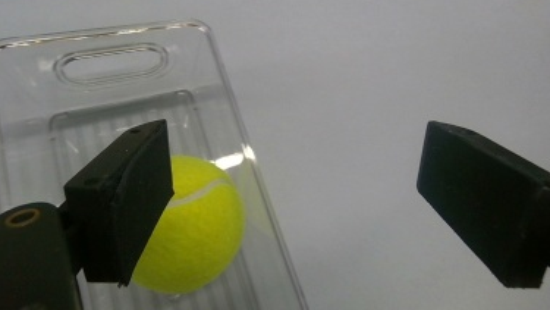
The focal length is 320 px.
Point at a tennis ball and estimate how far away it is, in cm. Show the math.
Pixel: (194, 241)
Opposite edges: (175, 292), (217, 168)
Size in the image = √((217 − 175)² + (292 − 168)²) = 131 px
Real size ≈ 6.1 cm
Distance = focal length × real size / size in the image = 320 × 6.1 / 131 = 14.9 cm
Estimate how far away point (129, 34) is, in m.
0.16
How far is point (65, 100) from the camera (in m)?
0.21
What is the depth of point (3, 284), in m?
0.05
